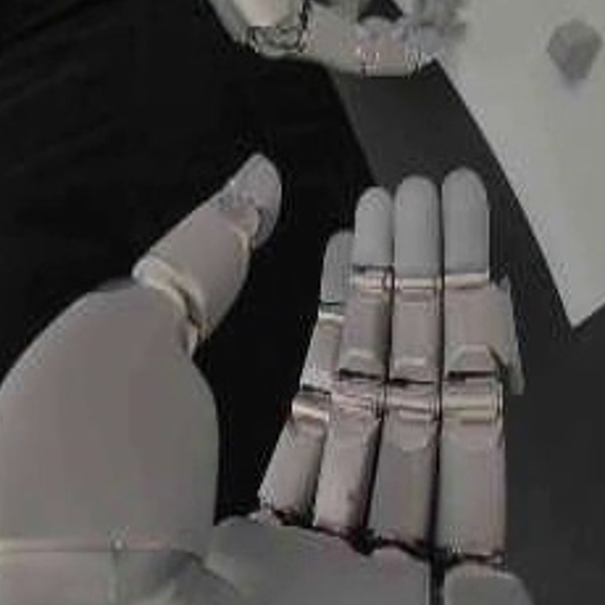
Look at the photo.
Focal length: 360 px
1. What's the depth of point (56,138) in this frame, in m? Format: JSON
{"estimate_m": 0.836}
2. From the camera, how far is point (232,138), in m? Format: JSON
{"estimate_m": 0.868}
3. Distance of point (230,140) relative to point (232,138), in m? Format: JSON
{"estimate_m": 0.010}
